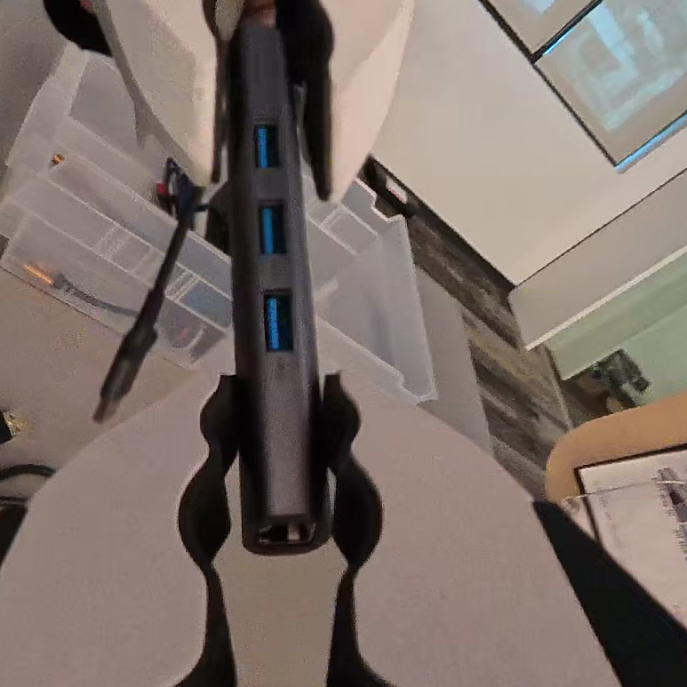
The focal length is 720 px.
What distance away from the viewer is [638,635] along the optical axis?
77mm

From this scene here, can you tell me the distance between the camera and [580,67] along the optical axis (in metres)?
3.216

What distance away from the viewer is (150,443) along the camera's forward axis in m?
0.105

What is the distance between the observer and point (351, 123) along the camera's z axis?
0.158 m

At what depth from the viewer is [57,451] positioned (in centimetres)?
36.8

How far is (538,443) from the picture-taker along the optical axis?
3.059m

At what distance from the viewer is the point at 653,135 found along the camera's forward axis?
346.8 centimetres
